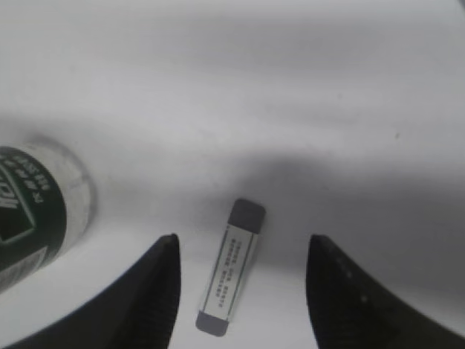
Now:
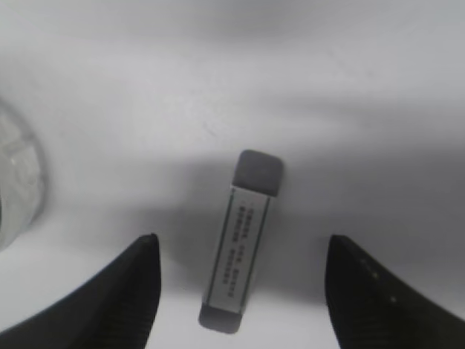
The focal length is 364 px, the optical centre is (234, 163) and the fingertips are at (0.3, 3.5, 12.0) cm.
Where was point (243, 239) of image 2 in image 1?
[233, 263]
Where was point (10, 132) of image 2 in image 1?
[74, 172]
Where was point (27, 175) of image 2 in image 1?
[83, 204]
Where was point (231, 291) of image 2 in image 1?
[221, 303]
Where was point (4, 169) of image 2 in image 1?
[70, 198]
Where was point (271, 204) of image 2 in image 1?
[254, 238]
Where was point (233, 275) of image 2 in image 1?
[224, 291]
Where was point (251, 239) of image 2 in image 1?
[238, 264]
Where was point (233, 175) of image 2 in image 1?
[229, 216]
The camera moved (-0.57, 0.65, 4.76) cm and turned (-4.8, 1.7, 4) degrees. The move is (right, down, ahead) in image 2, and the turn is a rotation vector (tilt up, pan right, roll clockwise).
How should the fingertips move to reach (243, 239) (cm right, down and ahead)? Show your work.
Match in image 1: (233, 263)
Lens distortion: small, but the parallax is too slight for a reliable depth
Depth ≈ 12.1 cm
Right of the camera = (x - centre x) * depth / focal length = (243 - 234) * 12.1 / 364 = 0.3 cm
Down from the camera = (y - centre y) * depth / focal length = (239 - 163) * 12.1 / 364 = 2.5 cm
From the fingertips = (right, down, depth) - fingertips = (0.3, 2.5, 12.1) - (0.3, 3.5, 12.0) = (0.0, -1.0, 0.1) cm
Is that point where the fingertips would close? yes
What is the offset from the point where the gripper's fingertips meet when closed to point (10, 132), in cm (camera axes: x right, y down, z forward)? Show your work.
Match in image 1: (74, 172)
Lens distortion: small
Corrected for the turn = (74, 172) rotated by (4.8, -1.7, -4) degrees = (61, 153)
Parallax in x = 61 - 10 = 51 px
Pixels from centre = 61 - 234 = -173 px
Depth = (focal length * move right - pixels from centre * move ahead) / parallax = (364 * (-0.57) - (-173) * 4.76) / 51 = (-207.48 - (-823.48)) / 51 = 616 / 51 = 12.1 cm
Right of the camera = (x - centre x) * depth / focal length = (10 - 234) * 12.1 / 364 = -7.4 cm
Down from the camera = (y - centre y) * depth / focal length = (132 - 163) * 12.1 / 364 = -1.0 cm
From the fingertips = (right, down, depth) - fingertips = (-7.4, -1.0, 12.1) - (0.3, 3.5, 12.0) = (-7.7, -4.5, 0.1) cm
Is that point where the fingertips would close? no
